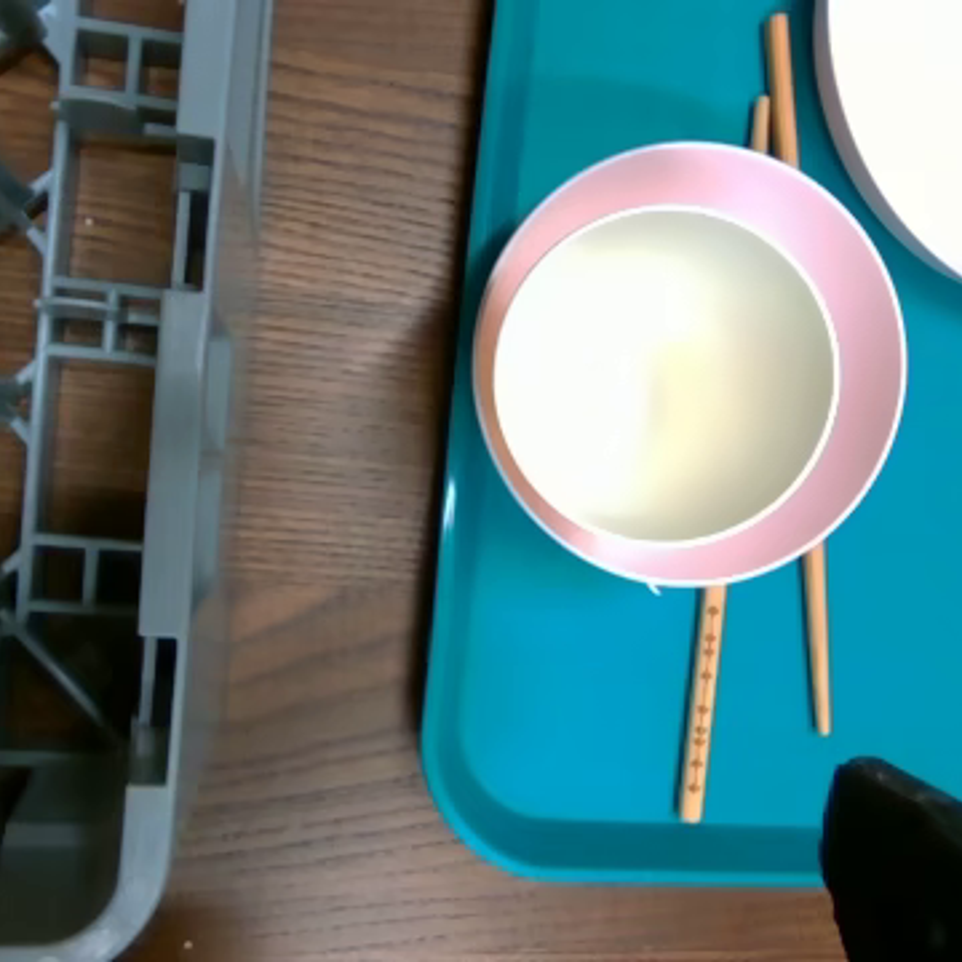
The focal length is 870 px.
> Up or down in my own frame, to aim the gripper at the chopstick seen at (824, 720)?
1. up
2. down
2
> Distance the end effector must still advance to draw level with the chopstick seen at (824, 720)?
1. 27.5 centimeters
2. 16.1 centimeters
2
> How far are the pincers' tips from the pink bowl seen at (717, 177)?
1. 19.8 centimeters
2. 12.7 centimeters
1
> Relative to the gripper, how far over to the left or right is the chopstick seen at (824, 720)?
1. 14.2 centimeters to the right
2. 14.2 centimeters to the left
1
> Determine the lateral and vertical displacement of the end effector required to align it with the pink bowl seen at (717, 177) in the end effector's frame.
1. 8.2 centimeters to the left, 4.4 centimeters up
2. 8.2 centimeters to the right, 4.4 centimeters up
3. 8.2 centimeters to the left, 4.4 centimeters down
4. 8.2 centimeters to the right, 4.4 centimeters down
2
